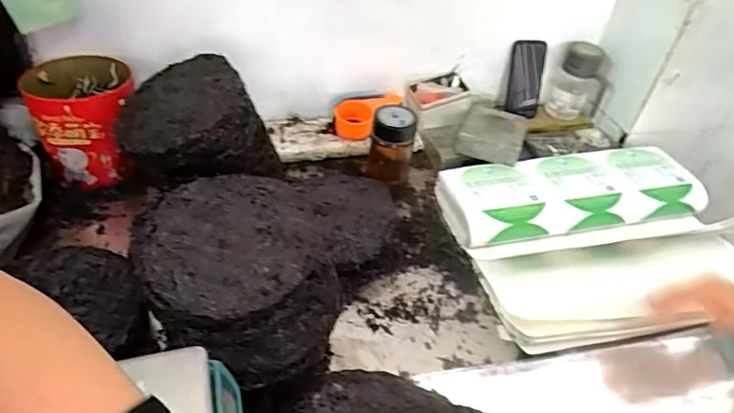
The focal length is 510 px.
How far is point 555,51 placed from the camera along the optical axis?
1.15m

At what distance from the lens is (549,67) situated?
1184 millimetres

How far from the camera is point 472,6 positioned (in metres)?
1.02

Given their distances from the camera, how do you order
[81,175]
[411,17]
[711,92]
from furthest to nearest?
1. [711,92]
2. [411,17]
3. [81,175]

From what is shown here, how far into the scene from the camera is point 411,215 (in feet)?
3.11

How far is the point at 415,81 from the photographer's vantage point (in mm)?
1083

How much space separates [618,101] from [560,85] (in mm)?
329

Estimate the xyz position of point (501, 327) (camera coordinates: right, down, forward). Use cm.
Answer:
(20.4, 18.4, 78.0)

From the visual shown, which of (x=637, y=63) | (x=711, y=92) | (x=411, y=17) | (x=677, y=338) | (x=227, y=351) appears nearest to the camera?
(x=227, y=351)

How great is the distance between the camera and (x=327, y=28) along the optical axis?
1.03 meters

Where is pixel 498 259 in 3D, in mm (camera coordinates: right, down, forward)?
(220, 90, 866)

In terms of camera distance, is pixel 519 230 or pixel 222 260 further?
pixel 519 230

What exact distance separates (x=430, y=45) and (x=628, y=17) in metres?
0.55

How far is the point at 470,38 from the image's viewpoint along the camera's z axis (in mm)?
1067

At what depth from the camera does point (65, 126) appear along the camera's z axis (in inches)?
31.95

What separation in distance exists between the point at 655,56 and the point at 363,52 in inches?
32.04

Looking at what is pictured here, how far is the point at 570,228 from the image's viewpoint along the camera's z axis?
0.92m

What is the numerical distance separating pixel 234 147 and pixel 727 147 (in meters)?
1.17

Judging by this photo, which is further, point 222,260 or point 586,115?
point 586,115

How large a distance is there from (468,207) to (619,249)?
274mm

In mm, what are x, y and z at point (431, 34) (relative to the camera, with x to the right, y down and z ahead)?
(129, -342, 1022)

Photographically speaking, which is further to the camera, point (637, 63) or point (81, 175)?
point (637, 63)

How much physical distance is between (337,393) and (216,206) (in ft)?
0.88
